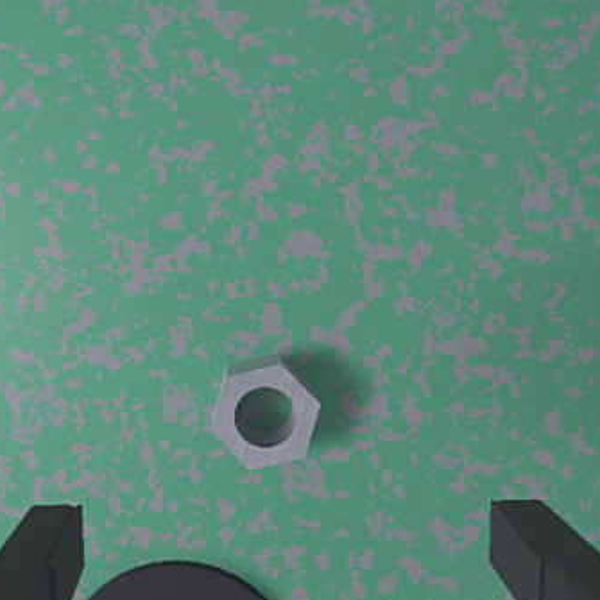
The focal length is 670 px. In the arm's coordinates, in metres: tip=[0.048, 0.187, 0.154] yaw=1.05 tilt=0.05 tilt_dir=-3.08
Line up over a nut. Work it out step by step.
Nut: at (274, 439)
Where the gripper would land: (268, 386)
Error right in the image ≈ 0.001 m
Error up in the image ≈ -0.016 m
Image right, in the arm's axes = (cos(yaw), sin(yaw)) = (cos(1.05), sin(1.05)) = (0.498, 0.867)
Image up, in the arm's axes = (-sin(yaw), cos(yaw)) = (-0.867, 0.498)
Move = error right × image right + error up × image up = 0.001 × (0.498, 0.867) + (-0.016) × (-0.867, 0.498) = (0.014, -0.007) m
New position = tip + move = (0.048, 0.187) + (0.014, -0.007) = (0.062, 0.180) m
Distance to move = √(0.014² + (-0.007)²) = 0.016 m
Lined up before the move (within 0.02 m)? 0.016 < 0.02, so yes
